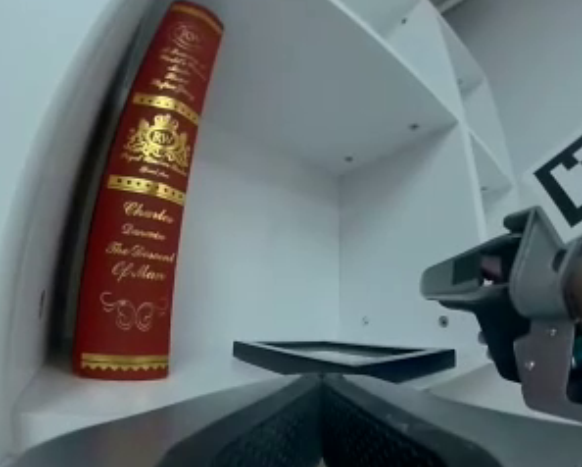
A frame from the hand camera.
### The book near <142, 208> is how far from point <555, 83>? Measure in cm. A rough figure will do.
119 centimetres

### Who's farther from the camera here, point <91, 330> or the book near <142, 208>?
the book near <142, 208>

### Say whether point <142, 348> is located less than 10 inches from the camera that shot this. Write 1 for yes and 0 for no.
1

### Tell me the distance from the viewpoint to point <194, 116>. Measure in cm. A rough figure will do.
19 centimetres

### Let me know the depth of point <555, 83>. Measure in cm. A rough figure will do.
70 centimetres

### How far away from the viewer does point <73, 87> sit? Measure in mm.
86 millimetres

